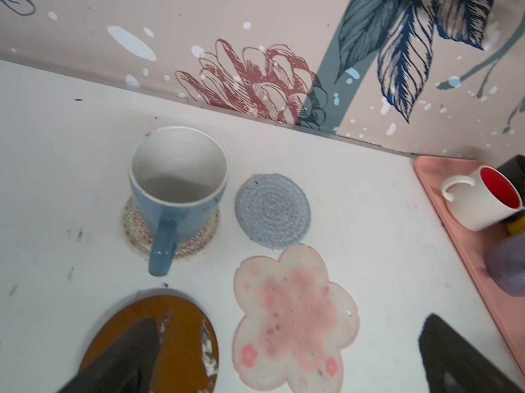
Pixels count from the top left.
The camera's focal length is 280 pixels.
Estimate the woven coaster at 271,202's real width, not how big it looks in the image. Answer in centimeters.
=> Just about 10.6 centimeters.
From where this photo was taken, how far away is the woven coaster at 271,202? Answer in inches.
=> Roughly 14.9 inches.
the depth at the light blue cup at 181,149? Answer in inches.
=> The camera is 10.6 inches from the light blue cup at 181,149.
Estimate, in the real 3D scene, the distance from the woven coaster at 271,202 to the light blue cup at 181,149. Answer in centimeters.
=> Estimated: 14.9 centimeters.
